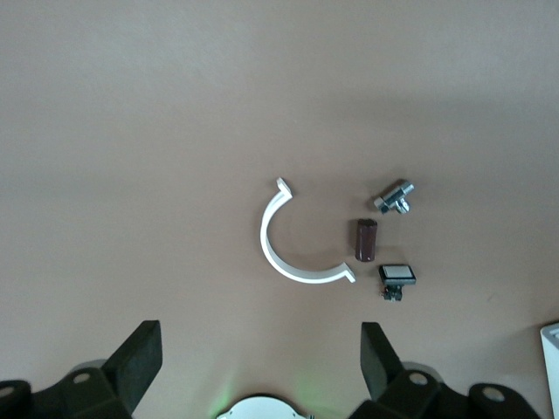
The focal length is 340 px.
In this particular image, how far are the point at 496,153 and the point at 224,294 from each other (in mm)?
469

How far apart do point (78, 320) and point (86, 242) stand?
0.165 m

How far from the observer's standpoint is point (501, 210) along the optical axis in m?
0.508

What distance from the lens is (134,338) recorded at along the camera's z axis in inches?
5.27

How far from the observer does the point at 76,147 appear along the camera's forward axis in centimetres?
47.8

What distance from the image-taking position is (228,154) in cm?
48.0

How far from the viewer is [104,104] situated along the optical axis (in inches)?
17.92

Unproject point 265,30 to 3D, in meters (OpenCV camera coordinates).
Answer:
(-0.020, -0.228, 0.419)

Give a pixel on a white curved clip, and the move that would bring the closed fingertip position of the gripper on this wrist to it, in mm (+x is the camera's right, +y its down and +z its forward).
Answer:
(273, 259), offset (-3, 9, 356)

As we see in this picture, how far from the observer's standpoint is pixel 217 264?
549mm

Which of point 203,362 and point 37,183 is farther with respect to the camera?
point 203,362

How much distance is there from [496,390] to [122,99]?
1.625 ft

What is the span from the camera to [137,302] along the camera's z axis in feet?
1.903

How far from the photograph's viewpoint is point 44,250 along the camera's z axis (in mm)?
543

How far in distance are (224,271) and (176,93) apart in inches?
11.01

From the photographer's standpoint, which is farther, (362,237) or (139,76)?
(362,237)

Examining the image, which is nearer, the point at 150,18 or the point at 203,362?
the point at 150,18

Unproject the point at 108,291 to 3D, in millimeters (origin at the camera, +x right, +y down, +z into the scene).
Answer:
(-295, 133, 572)
